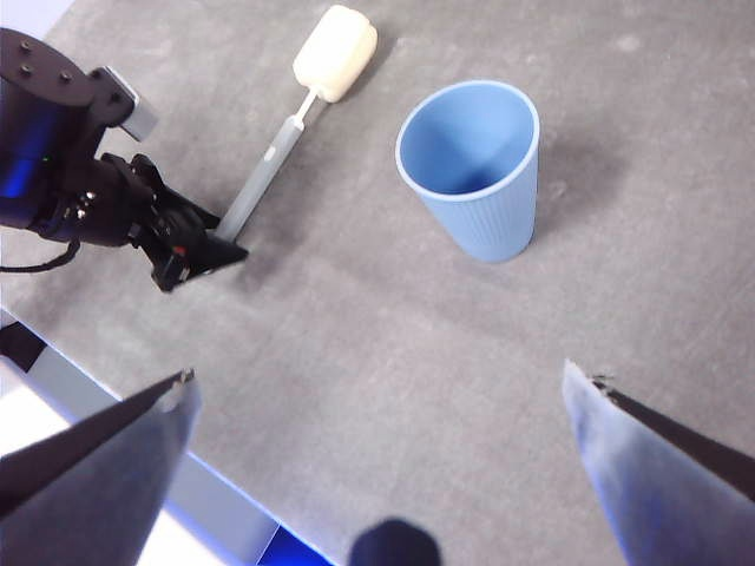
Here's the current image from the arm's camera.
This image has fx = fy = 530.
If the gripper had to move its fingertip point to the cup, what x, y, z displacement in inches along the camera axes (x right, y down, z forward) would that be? (2.1, -4.6, 8.2)
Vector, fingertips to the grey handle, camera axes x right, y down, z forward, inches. (-3.4, -6.4, 13.7)
